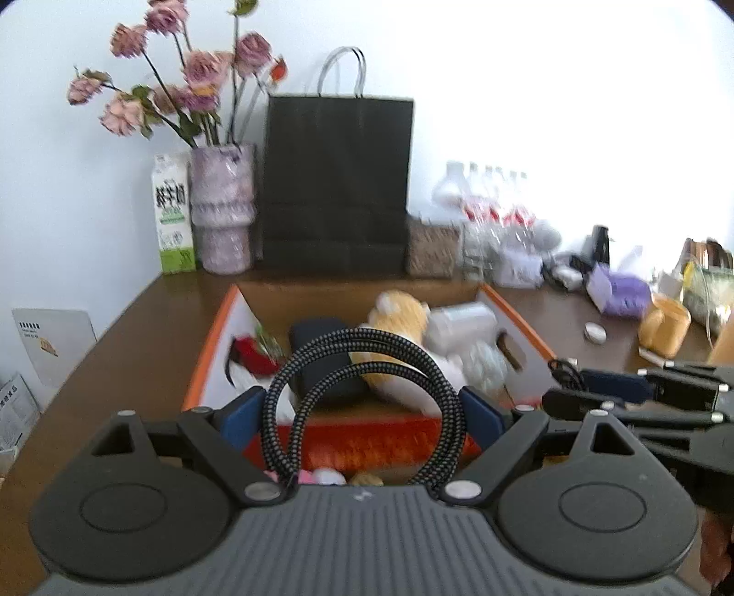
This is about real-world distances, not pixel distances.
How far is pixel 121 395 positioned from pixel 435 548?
15.58 inches

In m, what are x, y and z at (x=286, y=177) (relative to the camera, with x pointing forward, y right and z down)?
(0.552, -0.134, -0.224)

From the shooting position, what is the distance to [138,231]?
66.5 cm

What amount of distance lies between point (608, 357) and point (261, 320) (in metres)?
0.519

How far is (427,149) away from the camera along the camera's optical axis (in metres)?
0.646

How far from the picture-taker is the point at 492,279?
64.4cm

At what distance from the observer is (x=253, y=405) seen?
0.424ft

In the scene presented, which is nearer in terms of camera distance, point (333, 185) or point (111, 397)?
point (111, 397)

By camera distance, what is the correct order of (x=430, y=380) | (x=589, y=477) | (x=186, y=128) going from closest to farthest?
(x=589, y=477)
(x=430, y=380)
(x=186, y=128)

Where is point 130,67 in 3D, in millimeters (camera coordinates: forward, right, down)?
(481, -517, -532)

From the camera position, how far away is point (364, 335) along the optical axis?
0.518ft

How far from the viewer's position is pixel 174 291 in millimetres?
543

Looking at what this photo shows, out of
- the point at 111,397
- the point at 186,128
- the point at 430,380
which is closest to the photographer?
the point at 430,380

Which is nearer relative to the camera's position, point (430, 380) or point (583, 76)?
point (430, 380)

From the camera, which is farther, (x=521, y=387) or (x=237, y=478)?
(x=521, y=387)

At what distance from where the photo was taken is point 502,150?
0.651m

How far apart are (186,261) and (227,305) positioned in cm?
33.9

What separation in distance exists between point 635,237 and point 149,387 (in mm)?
1177

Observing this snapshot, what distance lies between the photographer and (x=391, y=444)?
9.58 inches

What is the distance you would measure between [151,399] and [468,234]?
0.599 metres

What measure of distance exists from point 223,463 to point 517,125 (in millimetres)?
799

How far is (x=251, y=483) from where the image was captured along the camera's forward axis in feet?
0.200

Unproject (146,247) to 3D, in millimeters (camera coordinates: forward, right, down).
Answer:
(686, -514, -140)
